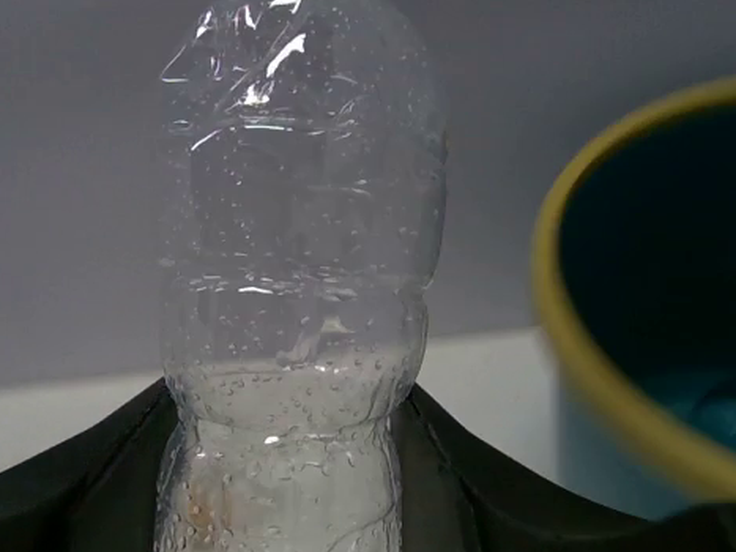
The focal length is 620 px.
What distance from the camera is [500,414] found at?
1.723 ft

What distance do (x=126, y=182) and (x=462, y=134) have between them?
0.853 ft

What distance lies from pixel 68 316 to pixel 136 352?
79 mm

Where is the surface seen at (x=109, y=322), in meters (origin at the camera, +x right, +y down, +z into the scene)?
(-0.266, 0.047, 0.614)

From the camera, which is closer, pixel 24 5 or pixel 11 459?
pixel 24 5

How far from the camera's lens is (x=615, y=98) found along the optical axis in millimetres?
435

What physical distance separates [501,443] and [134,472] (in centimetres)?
44.5

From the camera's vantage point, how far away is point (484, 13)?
0.390 meters

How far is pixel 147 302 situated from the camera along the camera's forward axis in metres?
0.591

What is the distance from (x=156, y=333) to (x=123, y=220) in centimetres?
15.9

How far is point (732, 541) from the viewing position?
0.035 m

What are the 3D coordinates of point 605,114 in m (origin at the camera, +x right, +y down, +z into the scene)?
(0.161, -0.109, 0.444)

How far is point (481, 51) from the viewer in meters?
0.408

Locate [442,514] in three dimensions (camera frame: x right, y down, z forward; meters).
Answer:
(0.011, 0.035, 0.090)

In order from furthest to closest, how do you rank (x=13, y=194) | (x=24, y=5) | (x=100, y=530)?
(x=13, y=194) > (x=24, y=5) > (x=100, y=530)

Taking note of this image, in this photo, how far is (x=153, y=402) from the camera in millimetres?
119

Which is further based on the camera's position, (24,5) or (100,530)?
(24,5)

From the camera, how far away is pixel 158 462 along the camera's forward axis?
0.390ft

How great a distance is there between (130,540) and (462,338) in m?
0.498

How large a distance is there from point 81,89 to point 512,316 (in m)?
0.407

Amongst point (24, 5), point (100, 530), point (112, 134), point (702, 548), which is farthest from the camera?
point (112, 134)

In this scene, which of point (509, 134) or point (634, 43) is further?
point (509, 134)

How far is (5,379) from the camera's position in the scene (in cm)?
65.6
